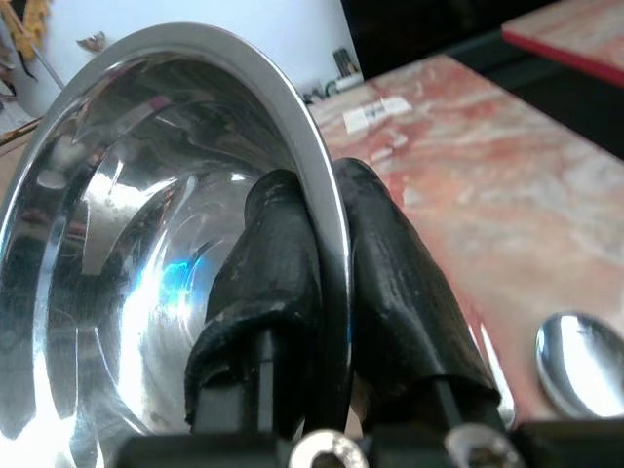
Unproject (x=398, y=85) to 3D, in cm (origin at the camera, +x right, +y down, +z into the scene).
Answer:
(15.7, -25.7, 70.5)

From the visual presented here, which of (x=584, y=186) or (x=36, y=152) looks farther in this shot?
(x=584, y=186)

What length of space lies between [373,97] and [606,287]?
1.823 ft

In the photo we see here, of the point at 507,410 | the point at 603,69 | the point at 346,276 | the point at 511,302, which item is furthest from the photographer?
the point at 603,69

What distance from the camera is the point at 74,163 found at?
0.14 meters

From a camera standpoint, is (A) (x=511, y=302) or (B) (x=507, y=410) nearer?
(B) (x=507, y=410)

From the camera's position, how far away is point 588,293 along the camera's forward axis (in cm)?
22.1

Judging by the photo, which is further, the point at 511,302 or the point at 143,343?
the point at 511,302

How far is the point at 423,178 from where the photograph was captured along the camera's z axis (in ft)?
1.38

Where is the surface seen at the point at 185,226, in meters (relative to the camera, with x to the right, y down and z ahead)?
(-0.045, -0.001, 0.143)

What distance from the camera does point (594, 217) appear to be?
0.27 meters

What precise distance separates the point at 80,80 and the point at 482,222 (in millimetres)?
288

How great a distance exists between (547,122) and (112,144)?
43.9cm

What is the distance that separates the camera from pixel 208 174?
0.14m

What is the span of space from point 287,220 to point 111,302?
118 millimetres

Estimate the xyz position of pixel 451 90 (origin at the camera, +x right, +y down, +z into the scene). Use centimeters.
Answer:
(22.6, -22.1, 62.8)

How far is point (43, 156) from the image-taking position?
13.6 centimetres

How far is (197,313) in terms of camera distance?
0.14m

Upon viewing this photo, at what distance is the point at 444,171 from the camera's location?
1.373ft

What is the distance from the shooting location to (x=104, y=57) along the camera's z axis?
0.379 feet

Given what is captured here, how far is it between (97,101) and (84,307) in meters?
0.08

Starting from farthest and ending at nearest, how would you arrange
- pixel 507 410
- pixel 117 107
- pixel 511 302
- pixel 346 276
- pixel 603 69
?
pixel 603 69 → pixel 511 302 → pixel 507 410 → pixel 117 107 → pixel 346 276

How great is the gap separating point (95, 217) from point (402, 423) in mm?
134
